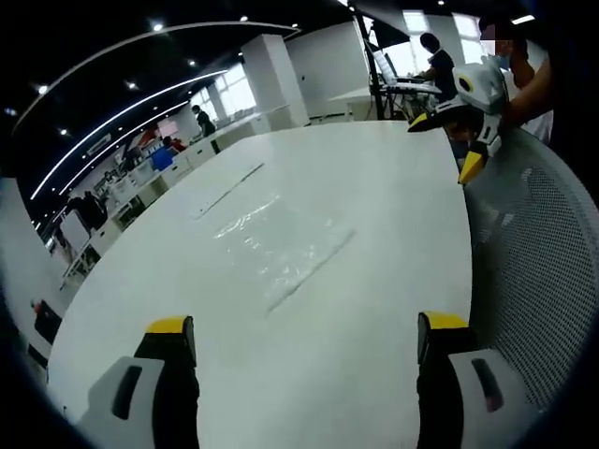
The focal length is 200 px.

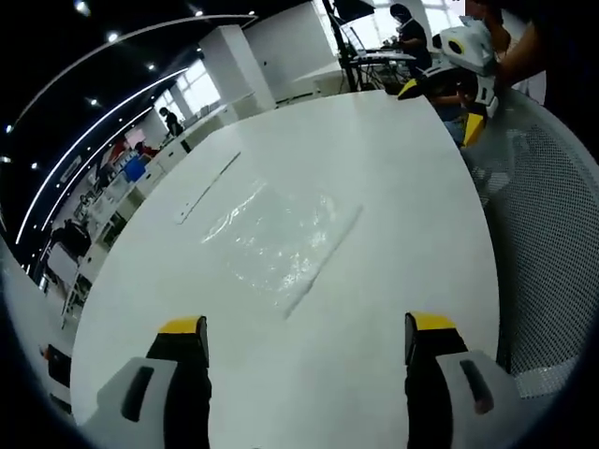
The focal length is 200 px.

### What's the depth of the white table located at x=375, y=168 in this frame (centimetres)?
30.8 cm.

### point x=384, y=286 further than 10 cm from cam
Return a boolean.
True

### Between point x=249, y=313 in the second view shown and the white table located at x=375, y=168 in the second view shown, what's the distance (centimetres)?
28.7 cm.

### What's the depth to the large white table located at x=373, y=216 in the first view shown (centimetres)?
30.6 cm.

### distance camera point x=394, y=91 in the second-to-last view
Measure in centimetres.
65.7 cm.

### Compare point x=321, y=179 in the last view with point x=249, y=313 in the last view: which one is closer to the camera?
Point x=249, y=313 in the last view.

